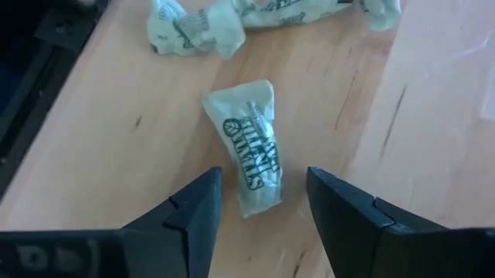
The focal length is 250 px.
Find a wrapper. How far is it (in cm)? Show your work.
Location: (237, 105)
Edge pixels: (235, 87), (276, 204)
Span in the image = √((276 - 235)² + (204 - 87)²) = 124 px
True span ≈ 5.3 cm
Distance from the camera = focal length × true span / span in the image = 250 × 5.3 / 124 = 10.7 cm
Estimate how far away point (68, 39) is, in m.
0.12
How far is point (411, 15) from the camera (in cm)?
12.2
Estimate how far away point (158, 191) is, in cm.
11.1
